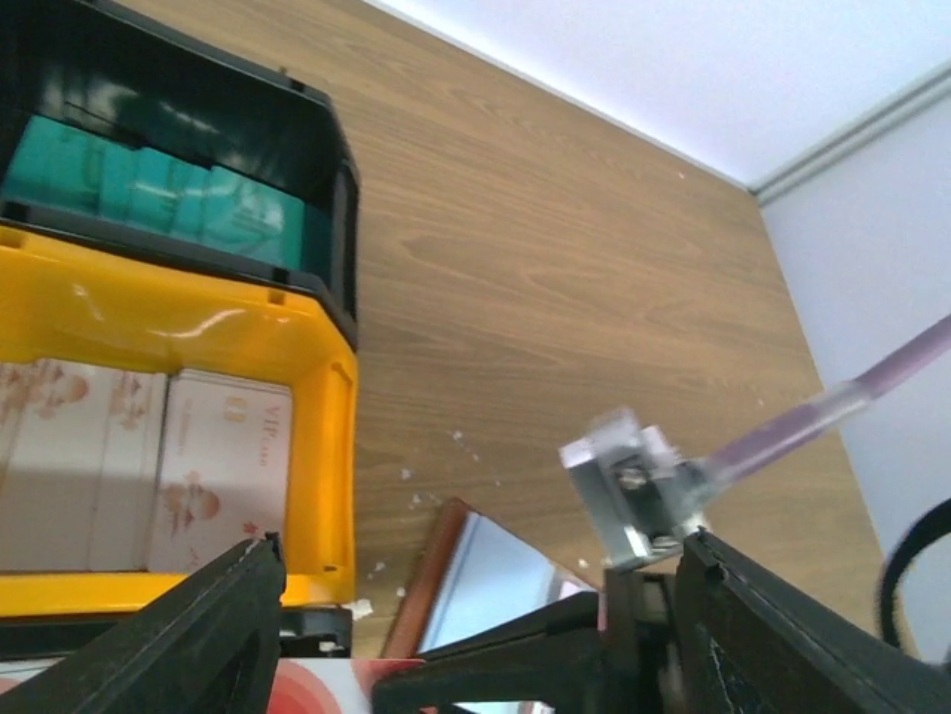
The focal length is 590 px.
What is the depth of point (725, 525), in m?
0.485
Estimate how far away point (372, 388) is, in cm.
33.9
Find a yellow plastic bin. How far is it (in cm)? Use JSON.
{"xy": [78, 304], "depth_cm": 22.0}
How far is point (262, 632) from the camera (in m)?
0.091
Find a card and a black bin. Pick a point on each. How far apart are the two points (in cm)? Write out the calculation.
Card: at (226, 445), depth: about 26.8 cm
Black bin: at (91, 66), depth: about 26.3 cm
Difference in the image plane: about 18.4 cm
Depth difference = 26.8 - 26.3 = 0.5 cm
Distance = sqrt(difference in the image plane^2 + depth difference^2) = sqrt(18.4^2 + 0.5^2) = 18.4 cm
